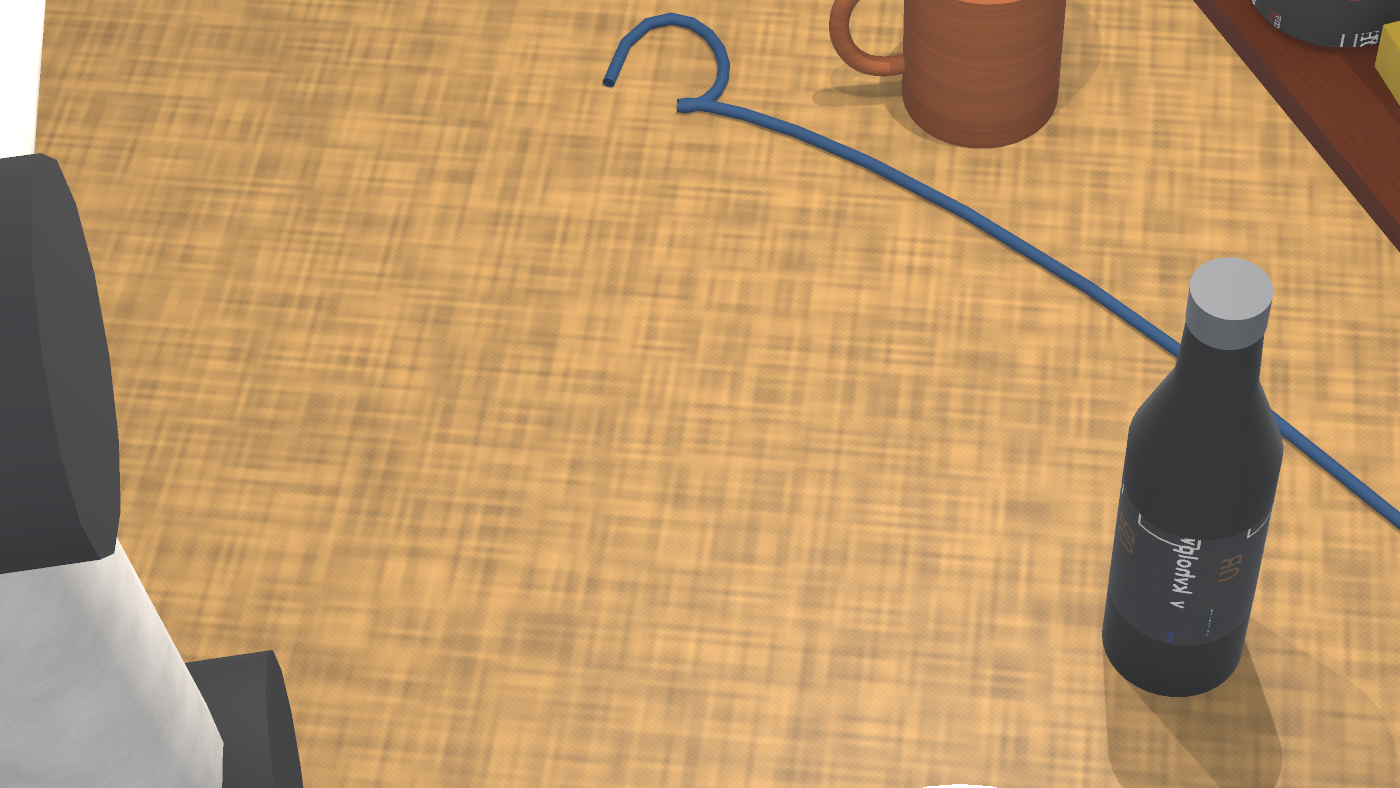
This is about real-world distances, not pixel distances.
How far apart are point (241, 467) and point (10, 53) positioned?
521mm

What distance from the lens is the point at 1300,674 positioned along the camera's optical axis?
117.2 centimetres

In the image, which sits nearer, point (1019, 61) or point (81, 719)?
point (81, 719)

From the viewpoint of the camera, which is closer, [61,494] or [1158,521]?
[61,494]

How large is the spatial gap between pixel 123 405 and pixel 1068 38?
508 mm

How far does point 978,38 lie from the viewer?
130.8 cm

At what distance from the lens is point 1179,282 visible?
130.8cm

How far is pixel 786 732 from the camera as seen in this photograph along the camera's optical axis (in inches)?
45.87

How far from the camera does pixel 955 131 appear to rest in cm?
136.1

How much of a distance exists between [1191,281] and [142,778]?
41.1 centimetres

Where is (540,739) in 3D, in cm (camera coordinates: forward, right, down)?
(116.8, -6.7, 14.6)

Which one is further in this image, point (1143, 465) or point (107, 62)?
point (107, 62)

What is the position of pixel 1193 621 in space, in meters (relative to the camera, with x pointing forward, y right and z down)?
(1.122, 0.200, 0.092)

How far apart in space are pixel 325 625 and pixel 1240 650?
15.48 inches

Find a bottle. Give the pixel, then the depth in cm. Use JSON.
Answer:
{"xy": [1196, 495], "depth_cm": 105.8}

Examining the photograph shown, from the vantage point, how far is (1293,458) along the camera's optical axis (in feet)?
4.075

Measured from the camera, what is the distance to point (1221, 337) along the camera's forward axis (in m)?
1.004

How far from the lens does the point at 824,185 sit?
1.356m
